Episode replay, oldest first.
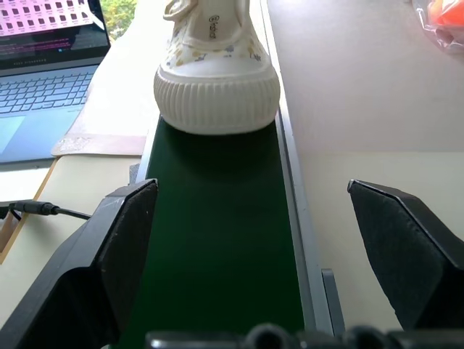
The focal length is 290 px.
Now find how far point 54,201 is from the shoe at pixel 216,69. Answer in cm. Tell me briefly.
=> Around 17.1 centimetres, point to point.
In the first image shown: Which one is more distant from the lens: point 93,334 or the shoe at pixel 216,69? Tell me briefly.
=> The farther one is the shoe at pixel 216,69.
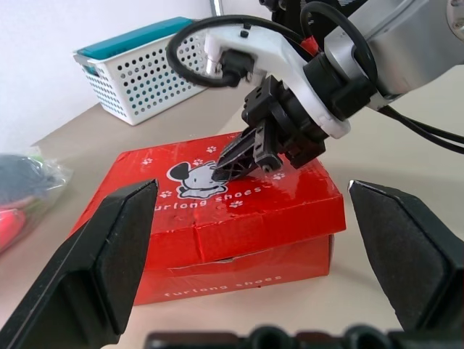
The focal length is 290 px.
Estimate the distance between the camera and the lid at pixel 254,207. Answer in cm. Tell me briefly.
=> Maybe 20.2 centimetres.
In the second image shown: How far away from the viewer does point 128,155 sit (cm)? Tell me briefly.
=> About 29.3 centimetres.
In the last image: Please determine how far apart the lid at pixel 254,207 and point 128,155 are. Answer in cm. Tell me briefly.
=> Around 15.8 centimetres.
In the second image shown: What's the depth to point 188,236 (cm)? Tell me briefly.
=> That's 19.6 centimetres.
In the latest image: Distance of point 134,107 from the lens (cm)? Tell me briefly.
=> Approximately 53.1 centimetres.
